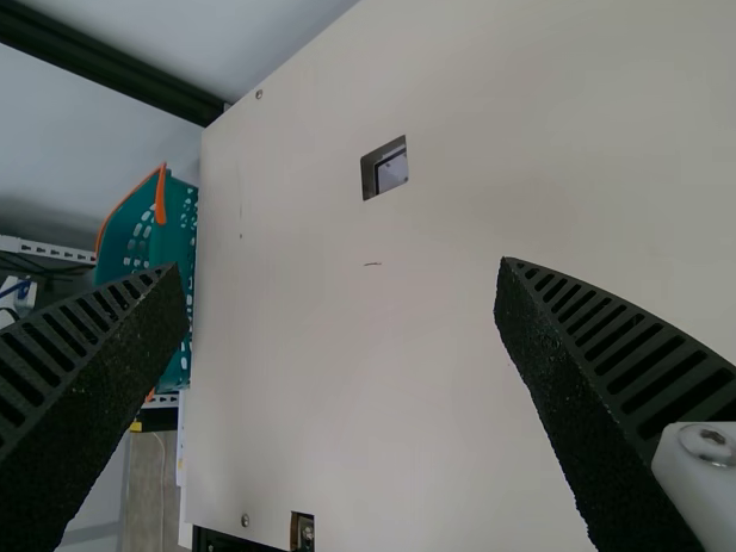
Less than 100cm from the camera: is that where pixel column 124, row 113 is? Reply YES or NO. YES
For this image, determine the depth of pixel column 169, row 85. 71.2cm
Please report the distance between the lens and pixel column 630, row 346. 7.5cm
